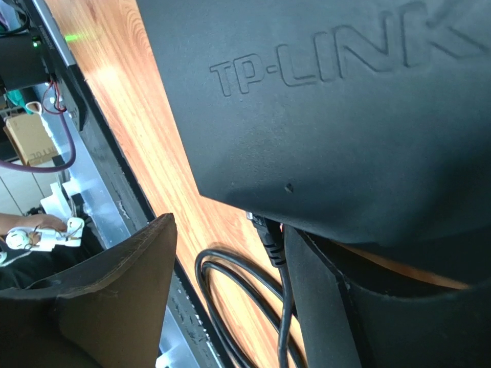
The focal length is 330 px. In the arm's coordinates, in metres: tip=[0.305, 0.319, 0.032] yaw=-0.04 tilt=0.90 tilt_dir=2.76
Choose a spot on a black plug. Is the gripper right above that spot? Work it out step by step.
Black plug: pixel (270, 234)
Where the gripper would land: (233, 220)
Offset right in the image ≈ 0.018 m
Offset up in the image ≈ 0.002 m
Image right, in the arm's axes = (cos(yaw), sin(yaw)) = (cos(-0.04), sin(-0.04)) = (0.999, -0.040)
Image up, in the arm's axes = (-sin(yaw), cos(yaw)) = (0.040, 0.999)
Move = offset right × image right + offset up × image up = 0.018 × (0.999, -0.040) + 0.002 × (0.040, 0.999) = (0.018, 0.001) m
Goal = tip + move = (0.305, 0.319) + (0.018, 0.001) = (0.323, 0.320) m
Length of the move = √(0.018² + 0.001²) = 0.018 m
Lined up (within 0.02 m)? 0.018 < 0.02, so yes
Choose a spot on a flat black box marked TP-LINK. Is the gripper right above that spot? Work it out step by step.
Flat black box marked TP-LINK: pixel (373, 99)
Where the gripper would land: (233, 220)
Offset right in the image ≈ 0.055 m
Offset up in the image ≈ 0.075 m
Image right, in the arm's axes = (cos(yaw), sin(yaw)) = (cos(-0.04), sin(-0.04)) = (0.999, -0.040)
Image up, in the arm's axes = (-sin(yaw), cos(yaw)) = (0.040, 0.999)
Move = offset right × image right + offset up × image up = 0.055 × (0.999, -0.040) + 0.075 × (0.040, 0.999) = (0.058, 0.073) m
Goal = tip + move = (0.305, 0.319) + (0.058, 0.073) = (0.363, 0.392) m
Length of the move = √(0.058² + 0.073²) = 0.093 m
Lined up (within 0.02 m)? 0.093 ≥ 0.02, so no
